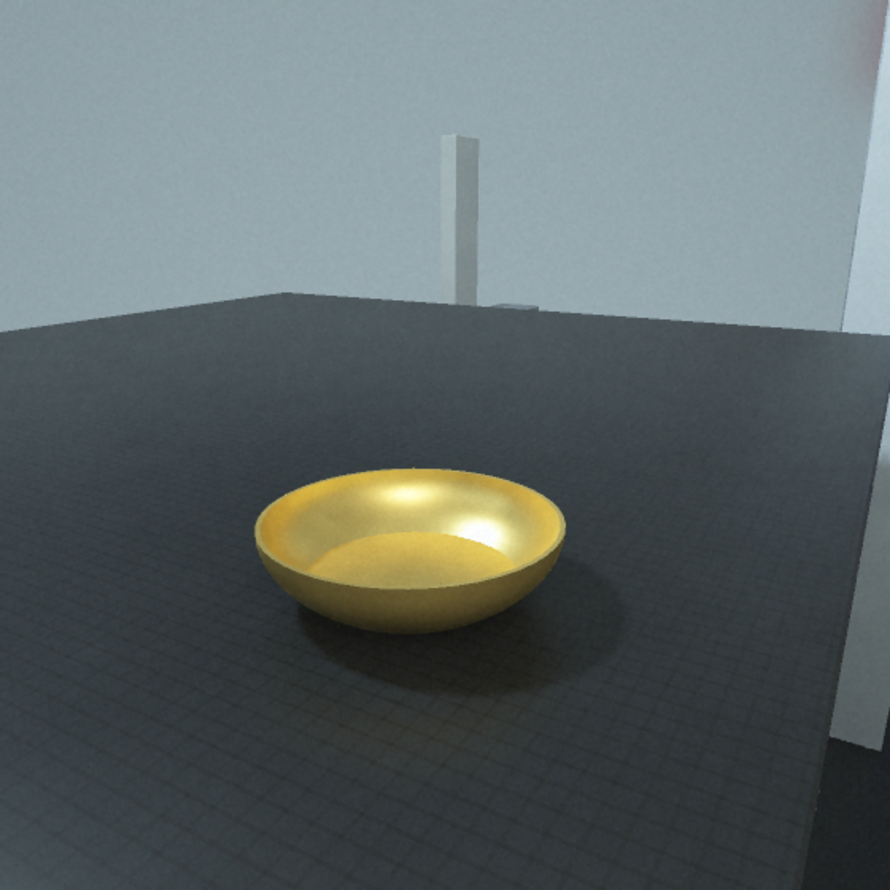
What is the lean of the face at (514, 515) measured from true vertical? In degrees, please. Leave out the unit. 31
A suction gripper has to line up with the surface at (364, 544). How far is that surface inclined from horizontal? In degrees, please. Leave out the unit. 2
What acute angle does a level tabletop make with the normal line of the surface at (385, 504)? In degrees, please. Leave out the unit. 36
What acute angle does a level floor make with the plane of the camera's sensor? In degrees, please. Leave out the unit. 73
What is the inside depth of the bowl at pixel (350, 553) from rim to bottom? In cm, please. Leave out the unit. 3
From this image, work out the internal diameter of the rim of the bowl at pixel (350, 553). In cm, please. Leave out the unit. 14
